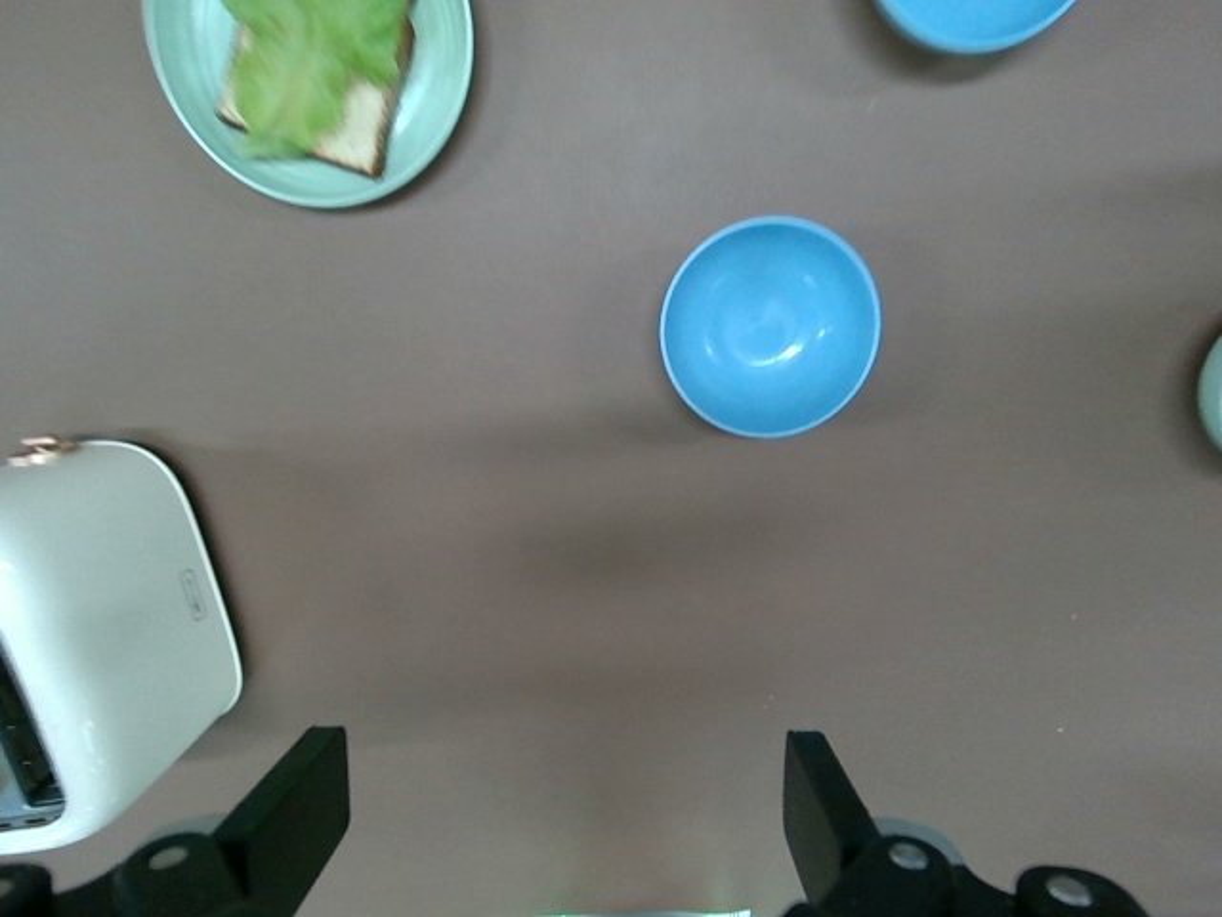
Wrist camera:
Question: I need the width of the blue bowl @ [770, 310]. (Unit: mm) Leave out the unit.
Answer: 137

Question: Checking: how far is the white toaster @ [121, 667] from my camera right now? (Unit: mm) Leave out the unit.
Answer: 447

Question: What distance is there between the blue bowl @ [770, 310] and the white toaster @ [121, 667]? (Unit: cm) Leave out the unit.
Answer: 46.5

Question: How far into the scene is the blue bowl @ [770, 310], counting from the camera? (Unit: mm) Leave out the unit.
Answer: 490

